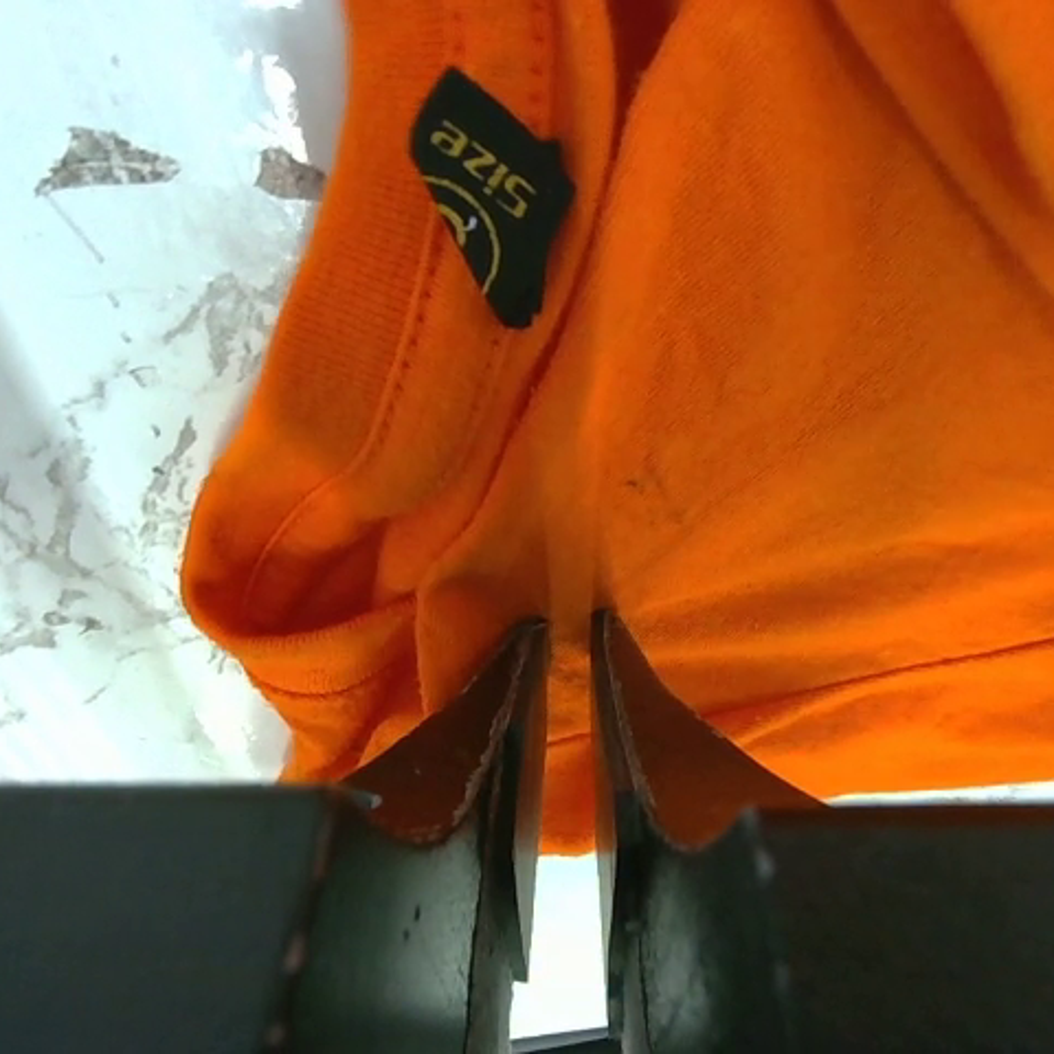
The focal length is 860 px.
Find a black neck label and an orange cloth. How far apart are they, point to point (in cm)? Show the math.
Black neck label: pixel (499, 185), depth ≈ 9.2 cm
Orange cloth: pixel (879, 396), depth ≈ 11.7 cm
Gap across the image ≈ 5.3 cm
Depth gap = 11.7 - 9.2 = 2.5 cm
Straight-line distance = √(gap across the image² + depth gap²) = √(5.3² + 2.5²) = 5.9 cm
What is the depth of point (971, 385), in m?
0.117
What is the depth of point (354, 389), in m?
0.105
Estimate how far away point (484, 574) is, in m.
0.126
